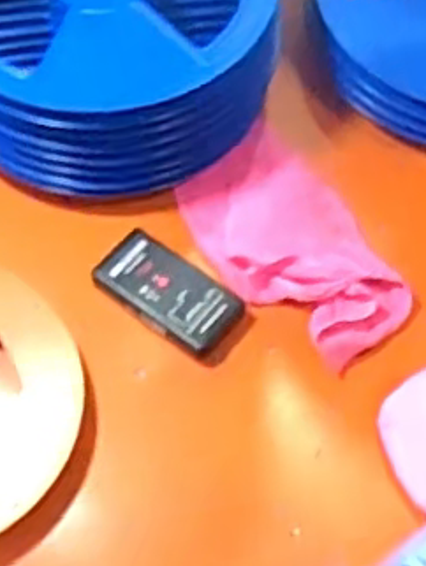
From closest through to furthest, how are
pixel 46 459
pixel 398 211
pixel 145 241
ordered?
pixel 46 459 < pixel 145 241 < pixel 398 211

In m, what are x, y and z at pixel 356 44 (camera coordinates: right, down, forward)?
(0.134, -0.221, 0.949)

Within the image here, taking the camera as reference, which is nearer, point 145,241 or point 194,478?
point 194,478

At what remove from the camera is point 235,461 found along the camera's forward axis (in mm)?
851

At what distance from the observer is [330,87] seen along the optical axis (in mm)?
1033

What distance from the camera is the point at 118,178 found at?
0.942 m

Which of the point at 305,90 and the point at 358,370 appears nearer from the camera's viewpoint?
the point at 358,370

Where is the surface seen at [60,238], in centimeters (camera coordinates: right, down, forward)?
(-14.0, -4.1, 92.7)

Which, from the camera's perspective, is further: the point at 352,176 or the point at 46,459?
the point at 352,176

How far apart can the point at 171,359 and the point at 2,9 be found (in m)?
0.331

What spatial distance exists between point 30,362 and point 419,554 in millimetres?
454

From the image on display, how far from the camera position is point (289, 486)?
856 millimetres

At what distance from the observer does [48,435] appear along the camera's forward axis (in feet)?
2.739

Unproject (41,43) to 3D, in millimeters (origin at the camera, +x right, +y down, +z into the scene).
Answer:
(-145, -201, 865)

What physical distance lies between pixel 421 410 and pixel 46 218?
389 mm

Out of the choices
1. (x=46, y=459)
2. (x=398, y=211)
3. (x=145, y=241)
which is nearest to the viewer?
(x=46, y=459)

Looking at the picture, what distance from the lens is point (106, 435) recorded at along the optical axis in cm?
83.3

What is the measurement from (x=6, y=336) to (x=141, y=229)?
160mm

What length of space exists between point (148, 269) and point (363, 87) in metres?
0.268

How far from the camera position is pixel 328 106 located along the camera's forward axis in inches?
40.81

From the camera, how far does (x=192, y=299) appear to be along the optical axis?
0.882 metres

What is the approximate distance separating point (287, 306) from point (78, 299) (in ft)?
0.615

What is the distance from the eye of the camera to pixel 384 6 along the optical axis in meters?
0.983
